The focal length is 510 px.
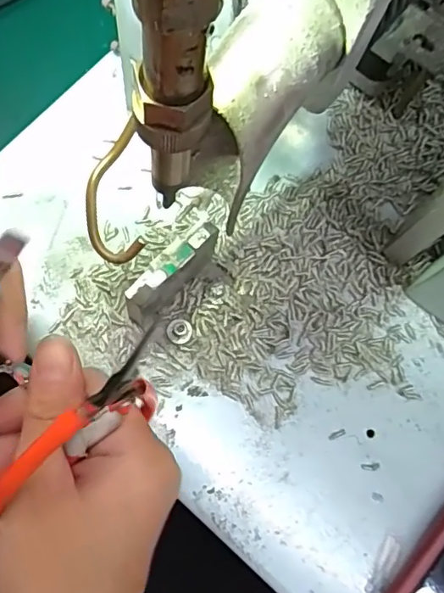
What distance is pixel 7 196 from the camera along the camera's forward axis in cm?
26.0

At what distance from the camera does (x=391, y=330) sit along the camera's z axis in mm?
265

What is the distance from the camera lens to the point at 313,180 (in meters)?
0.284

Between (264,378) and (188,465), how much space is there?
2.17 inches

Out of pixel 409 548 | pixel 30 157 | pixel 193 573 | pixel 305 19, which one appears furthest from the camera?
pixel 193 573

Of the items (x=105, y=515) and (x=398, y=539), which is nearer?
(x=105, y=515)

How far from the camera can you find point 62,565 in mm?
151

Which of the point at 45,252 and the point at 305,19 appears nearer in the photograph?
the point at 305,19

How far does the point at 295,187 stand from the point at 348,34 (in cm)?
12.7

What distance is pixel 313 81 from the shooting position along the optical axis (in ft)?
0.519

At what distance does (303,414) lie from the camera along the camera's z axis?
247mm

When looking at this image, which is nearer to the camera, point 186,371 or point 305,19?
point 305,19

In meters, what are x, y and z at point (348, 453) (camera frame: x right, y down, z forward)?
(0.058, 0.074, 0.244)

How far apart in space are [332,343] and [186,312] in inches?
2.88

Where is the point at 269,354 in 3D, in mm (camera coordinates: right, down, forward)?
(23, 29, 252)

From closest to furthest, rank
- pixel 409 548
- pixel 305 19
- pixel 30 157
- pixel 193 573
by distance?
1. pixel 305 19
2. pixel 409 548
3. pixel 30 157
4. pixel 193 573

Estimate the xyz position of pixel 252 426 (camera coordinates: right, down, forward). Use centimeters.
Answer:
(1.4, 6.2, 24.1)

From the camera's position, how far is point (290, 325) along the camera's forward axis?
25.8cm

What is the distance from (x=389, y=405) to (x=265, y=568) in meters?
0.096

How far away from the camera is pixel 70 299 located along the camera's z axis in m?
0.248

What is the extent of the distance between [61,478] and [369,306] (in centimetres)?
17.4

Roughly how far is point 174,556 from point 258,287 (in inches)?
12.23

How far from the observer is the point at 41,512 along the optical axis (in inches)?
6.03
